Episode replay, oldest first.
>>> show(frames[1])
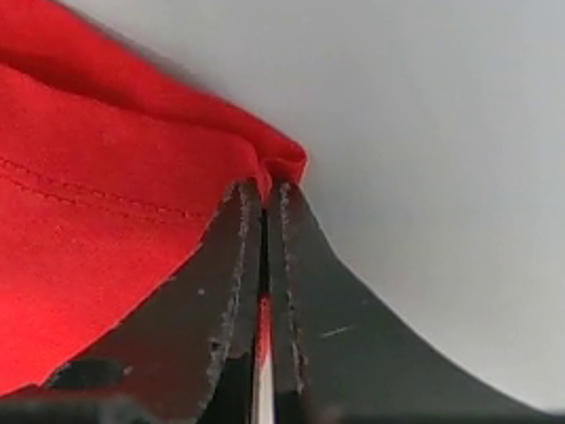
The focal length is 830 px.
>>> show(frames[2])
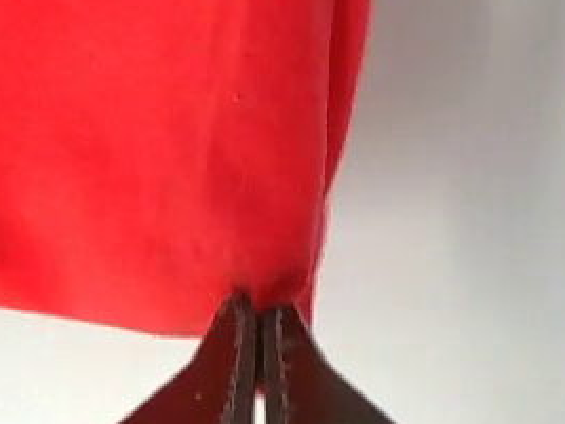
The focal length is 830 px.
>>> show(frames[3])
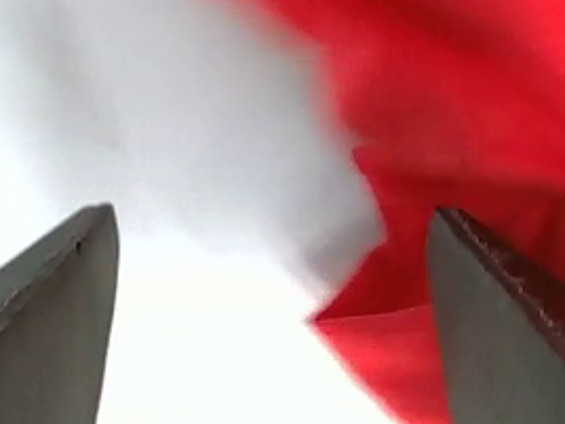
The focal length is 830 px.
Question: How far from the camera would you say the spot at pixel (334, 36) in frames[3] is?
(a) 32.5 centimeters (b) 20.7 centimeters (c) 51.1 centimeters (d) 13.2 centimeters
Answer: d

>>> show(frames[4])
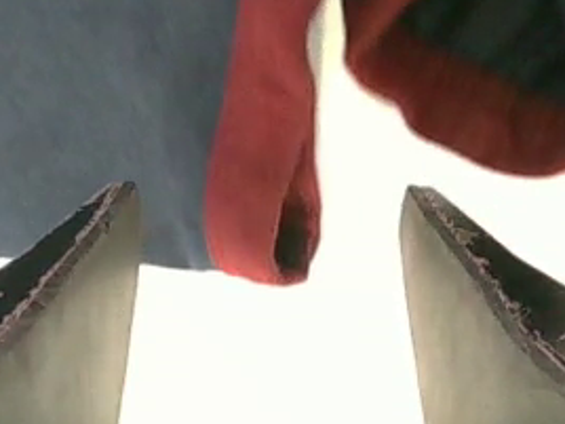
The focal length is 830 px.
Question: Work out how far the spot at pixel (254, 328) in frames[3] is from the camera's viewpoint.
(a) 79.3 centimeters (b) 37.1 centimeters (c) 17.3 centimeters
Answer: c

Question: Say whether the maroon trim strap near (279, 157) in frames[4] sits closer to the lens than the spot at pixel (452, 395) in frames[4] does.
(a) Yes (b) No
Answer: b

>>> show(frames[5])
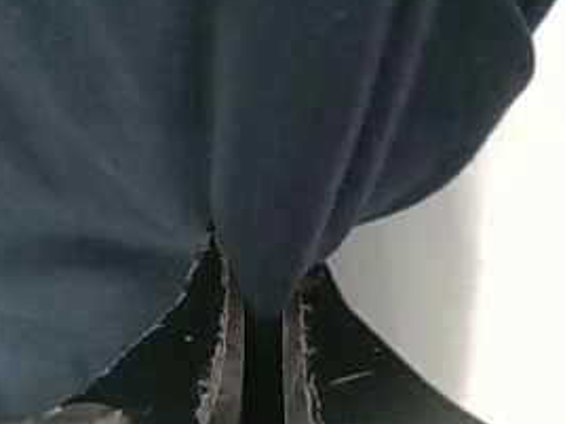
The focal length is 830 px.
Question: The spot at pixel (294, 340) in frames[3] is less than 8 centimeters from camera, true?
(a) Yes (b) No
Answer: b

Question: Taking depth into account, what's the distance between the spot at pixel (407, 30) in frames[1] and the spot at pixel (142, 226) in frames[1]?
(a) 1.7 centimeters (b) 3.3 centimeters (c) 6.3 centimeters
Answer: c

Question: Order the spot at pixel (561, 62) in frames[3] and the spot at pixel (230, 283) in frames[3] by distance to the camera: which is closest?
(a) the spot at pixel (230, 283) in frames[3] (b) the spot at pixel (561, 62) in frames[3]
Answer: b

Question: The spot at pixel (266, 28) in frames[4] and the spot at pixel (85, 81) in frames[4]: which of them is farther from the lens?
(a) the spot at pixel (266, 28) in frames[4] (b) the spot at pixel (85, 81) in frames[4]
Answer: b

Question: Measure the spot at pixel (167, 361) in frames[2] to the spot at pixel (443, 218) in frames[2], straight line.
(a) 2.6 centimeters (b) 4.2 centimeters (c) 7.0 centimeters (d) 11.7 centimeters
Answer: d

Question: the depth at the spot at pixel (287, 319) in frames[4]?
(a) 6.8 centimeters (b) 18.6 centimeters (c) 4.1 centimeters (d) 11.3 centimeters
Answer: b

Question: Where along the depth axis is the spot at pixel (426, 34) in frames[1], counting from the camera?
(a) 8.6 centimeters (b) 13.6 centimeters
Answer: b

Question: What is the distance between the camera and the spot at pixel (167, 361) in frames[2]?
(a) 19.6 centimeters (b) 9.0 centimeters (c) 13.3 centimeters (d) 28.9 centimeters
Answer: d

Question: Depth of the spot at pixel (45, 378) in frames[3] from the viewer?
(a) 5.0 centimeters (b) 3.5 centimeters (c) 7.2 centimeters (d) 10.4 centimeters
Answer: d

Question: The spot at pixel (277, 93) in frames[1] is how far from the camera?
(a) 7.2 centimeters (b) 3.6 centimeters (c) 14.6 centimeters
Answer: c

